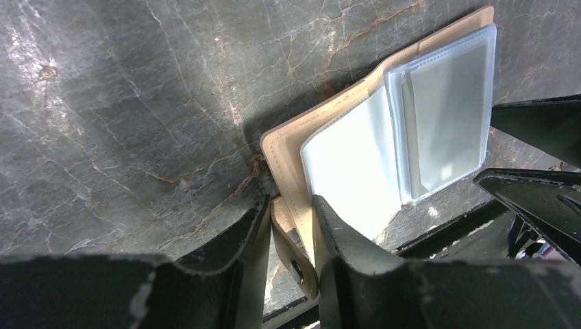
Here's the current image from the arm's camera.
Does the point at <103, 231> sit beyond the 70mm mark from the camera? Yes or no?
Yes

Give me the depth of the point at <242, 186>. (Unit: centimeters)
14.1cm.

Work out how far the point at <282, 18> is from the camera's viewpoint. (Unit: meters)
Estimated at 0.118m.

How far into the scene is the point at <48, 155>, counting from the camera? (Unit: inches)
Somewhere near 3.9in.

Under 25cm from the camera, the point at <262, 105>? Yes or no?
Yes

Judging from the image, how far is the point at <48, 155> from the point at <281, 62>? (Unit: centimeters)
Best guess: 9.1cm.

